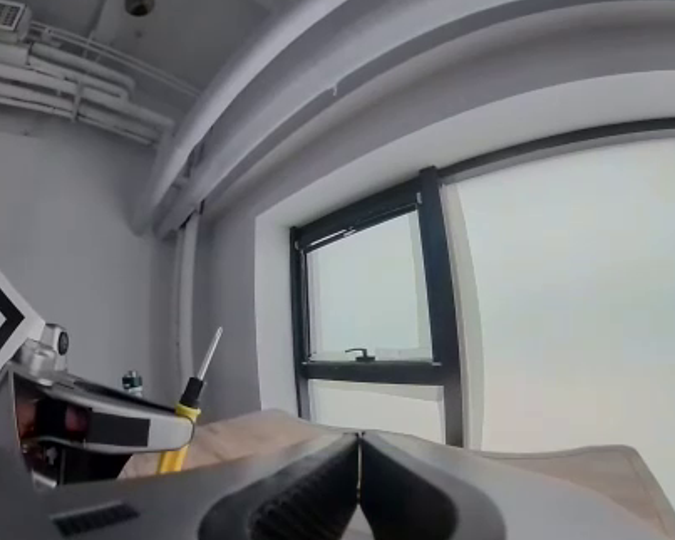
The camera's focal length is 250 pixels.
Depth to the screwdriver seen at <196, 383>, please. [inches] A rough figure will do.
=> 7 inches
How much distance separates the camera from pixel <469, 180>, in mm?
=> 1060 millimeters
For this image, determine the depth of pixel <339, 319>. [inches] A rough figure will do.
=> 56 inches
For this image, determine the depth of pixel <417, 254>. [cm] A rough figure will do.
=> 116 centimeters
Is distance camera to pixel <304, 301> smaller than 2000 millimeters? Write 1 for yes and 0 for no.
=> 1
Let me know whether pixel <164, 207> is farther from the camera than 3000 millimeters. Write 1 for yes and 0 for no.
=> 0
